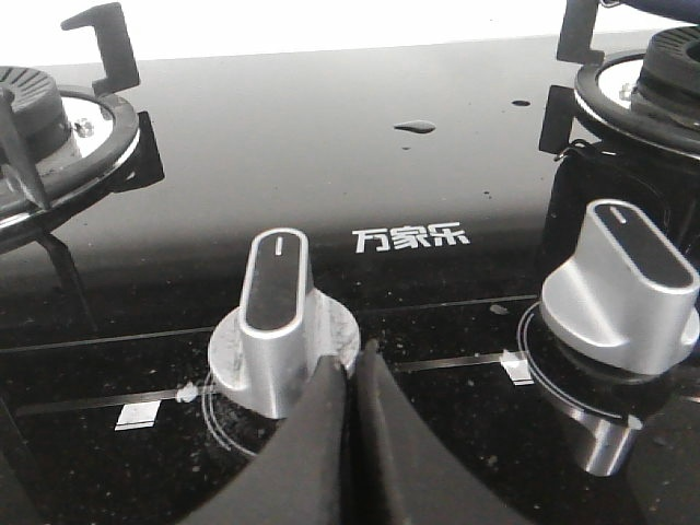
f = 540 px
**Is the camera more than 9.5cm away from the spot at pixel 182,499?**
Yes

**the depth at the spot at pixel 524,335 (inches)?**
It's 7.1in away.

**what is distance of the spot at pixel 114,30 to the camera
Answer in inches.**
Around 12.8in.

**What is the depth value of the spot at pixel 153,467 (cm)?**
14.4cm from the camera.

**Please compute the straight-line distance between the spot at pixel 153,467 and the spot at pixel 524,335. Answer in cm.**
About 11.9cm.

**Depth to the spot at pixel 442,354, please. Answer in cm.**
Around 17.4cm.

